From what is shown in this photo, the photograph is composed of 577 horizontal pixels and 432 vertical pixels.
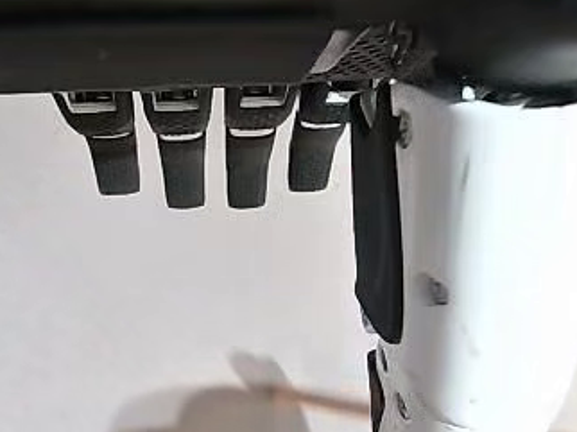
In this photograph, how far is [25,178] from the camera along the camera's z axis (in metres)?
0.682

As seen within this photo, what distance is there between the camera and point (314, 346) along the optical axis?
1.148 m

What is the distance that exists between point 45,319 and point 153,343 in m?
0.179

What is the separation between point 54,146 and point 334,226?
27.29 inches

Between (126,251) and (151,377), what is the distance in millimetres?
182

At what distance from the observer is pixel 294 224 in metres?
1.160

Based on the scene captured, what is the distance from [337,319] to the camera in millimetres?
1236

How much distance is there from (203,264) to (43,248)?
29.1 cm

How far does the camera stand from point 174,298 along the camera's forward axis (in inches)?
33.87

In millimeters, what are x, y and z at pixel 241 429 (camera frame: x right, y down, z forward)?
(-78, 348, 927)

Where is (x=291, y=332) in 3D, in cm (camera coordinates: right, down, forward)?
(0.3, 22.1, 109.1)

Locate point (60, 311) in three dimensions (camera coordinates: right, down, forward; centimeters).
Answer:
(-28.5, 11.9, 68.9)

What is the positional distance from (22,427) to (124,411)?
151 millimetres

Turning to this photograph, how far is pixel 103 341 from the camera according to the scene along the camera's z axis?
2.418ft

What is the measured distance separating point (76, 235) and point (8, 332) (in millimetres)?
156

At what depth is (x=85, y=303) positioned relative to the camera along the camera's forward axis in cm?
72.3

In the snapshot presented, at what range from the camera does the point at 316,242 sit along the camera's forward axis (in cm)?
121.4

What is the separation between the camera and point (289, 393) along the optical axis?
1.052 m
